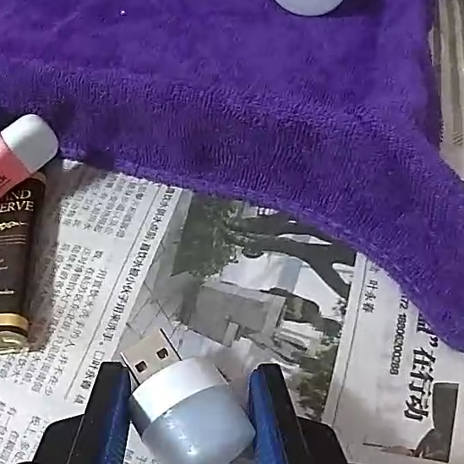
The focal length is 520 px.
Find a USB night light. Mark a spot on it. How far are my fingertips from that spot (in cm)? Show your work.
Where the fingertips would meet: pixel (194, 388), depth ≈ 12.9 cm
USB night light: pixel (189, 415), depth ≈ 10.4 cm
Forward = object depth - fingertip depth = 10.4 - 12.9 = -2.5 cm
Right of the fingertips ≈ -0.1 cm
Down from the fingertips ≈ -0.1 cm
Straight-line distance = sqrt(forward^2 + right^2 + down^2) = sqrt((-2.5)^2 + (-0.1)^2 + (-0.1)^2) = 2.5 cm
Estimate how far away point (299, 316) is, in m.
0.14
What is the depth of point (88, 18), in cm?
23.6
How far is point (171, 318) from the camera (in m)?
0.15
